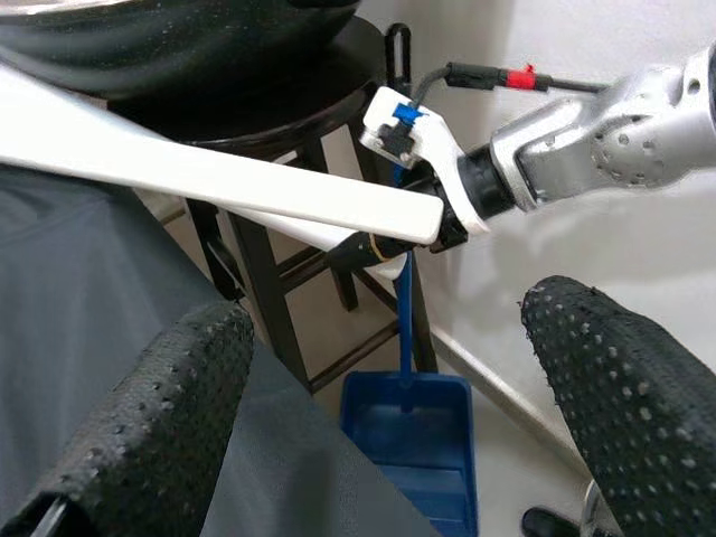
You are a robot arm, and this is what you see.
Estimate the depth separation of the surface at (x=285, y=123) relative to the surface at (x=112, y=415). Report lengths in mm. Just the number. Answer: 313
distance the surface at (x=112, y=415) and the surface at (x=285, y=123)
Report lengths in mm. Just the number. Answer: 345
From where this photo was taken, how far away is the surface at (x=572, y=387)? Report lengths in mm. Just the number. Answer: 83
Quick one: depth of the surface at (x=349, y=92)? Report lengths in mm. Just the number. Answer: 394
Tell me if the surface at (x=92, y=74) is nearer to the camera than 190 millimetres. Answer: no
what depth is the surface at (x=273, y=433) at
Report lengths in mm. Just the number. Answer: 188
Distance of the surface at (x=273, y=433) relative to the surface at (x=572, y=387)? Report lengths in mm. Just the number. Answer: 137
